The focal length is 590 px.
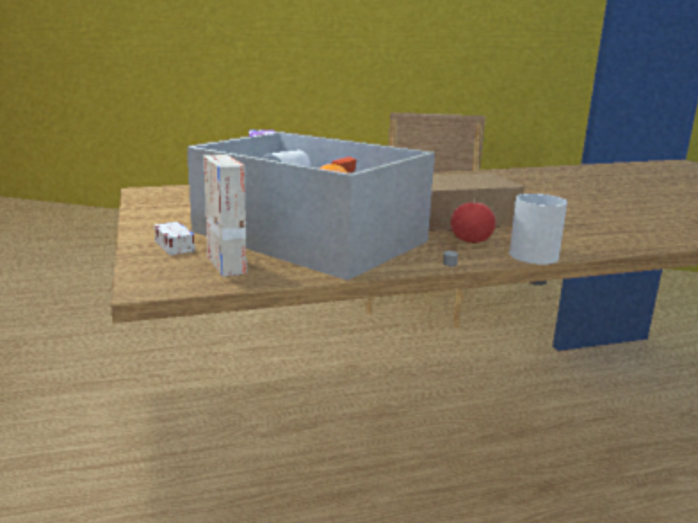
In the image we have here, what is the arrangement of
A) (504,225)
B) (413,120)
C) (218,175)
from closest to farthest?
(218,175) → (504,225) → (413,120)

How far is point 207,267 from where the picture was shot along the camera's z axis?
97.8 cm

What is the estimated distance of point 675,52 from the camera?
7.106 ft

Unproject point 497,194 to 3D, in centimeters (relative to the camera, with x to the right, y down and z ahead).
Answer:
(29.6, -13.5, 122.7)

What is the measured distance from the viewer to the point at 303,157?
1.21 metres

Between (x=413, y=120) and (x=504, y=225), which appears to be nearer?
(x=504, y=225)

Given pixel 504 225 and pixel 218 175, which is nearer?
pixel 218 175

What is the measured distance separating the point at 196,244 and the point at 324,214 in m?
0.29

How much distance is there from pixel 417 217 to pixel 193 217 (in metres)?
0.43

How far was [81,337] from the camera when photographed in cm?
236.7

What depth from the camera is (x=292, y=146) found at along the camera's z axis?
1.27 metres

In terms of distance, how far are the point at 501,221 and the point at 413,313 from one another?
4.972 ft

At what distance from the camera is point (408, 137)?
2786mm

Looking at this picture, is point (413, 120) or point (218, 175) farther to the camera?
point (413, 120)

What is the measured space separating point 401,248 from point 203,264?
349 mm

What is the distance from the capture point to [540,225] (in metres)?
1.04

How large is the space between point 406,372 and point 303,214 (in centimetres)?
140.4

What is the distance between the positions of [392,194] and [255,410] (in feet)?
3.96

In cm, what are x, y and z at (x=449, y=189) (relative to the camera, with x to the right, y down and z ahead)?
(19.7, -14.3, 119.6)

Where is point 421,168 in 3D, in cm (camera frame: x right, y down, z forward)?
(12.6, -16.6, 106.5)

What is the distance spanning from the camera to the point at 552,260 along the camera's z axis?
1.06 m

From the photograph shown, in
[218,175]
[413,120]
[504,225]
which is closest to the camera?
[218,175]

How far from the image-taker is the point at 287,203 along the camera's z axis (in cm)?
98.4
